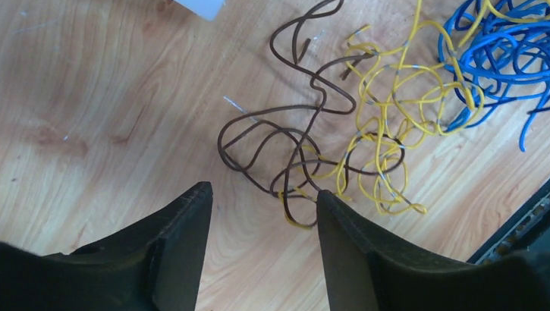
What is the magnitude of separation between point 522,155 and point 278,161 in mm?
166

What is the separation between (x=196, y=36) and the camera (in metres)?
0.158

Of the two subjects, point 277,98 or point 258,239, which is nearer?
point 277,98

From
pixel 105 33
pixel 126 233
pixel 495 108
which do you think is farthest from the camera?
pixel 495 108

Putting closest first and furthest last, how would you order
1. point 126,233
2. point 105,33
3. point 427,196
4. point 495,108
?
point 126,233, point 105,33, point 495,108, point 427,196

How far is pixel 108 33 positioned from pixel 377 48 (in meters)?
0.136

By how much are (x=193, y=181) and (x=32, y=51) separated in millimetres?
100

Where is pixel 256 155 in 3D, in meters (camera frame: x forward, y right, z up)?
(0.189, -0.011, 0.000)

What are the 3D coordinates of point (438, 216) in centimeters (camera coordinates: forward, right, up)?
(23.2, 11.5, -4.3)

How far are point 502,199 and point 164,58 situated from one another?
24.3 centimetres

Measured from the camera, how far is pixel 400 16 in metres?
0.171

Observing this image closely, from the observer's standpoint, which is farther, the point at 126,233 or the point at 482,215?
the point at 482,215

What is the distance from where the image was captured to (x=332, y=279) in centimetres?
10.5

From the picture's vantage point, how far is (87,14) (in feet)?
0.478

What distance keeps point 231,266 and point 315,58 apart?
143mm

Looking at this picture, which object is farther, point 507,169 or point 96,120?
point 507,169

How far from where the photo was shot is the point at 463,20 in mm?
173

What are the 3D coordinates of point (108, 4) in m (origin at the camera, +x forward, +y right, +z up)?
(0.146, -0.076, 0.069)

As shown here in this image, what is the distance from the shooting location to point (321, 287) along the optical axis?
0.240m

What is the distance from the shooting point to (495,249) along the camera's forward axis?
0.856 feet

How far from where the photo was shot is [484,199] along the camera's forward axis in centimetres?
23.3

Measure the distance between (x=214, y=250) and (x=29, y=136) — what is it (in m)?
0.122

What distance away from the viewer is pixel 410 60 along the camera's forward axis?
0.182 meters
